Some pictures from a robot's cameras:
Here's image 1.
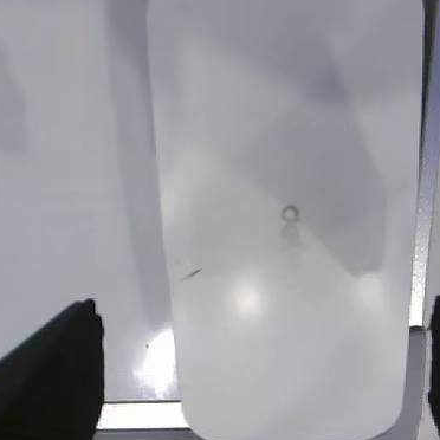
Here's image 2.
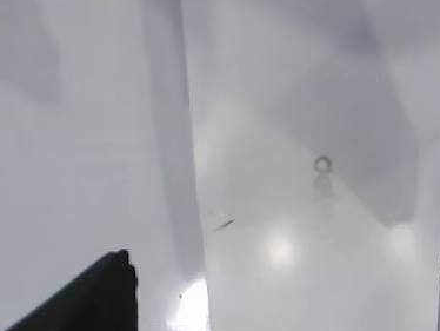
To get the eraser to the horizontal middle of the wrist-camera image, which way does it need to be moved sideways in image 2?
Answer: left
